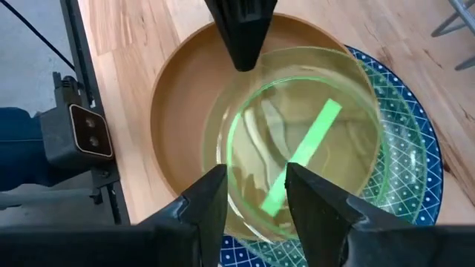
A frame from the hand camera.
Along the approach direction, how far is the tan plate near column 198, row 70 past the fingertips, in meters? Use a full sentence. For the fingertips to be even with the tan plate near column 198, row 70, the arm must advance 0.115 m.
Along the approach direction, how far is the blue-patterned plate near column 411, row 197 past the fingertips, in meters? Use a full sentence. For the fingertips to be even with the blue-patterned plate near column 411, row 197, the arm must advance 0.064 m.
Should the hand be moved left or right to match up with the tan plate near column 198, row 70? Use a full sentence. With respect to the fingers, the tan plate near column 198, row 70 is located on the left.
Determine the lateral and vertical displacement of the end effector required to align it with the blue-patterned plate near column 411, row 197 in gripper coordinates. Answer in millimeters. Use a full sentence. The sideways and vertical offset from the gripper's axis to the blue-patterned plate near column 411, row 197 is 128 mm right and 60 mm down.
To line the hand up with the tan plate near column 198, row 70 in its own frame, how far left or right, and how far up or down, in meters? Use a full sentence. The sideways and vertical offset from the gripper's axis to the tan plate near column 198, row 70 is 0.044 m left and 0.033 m up.
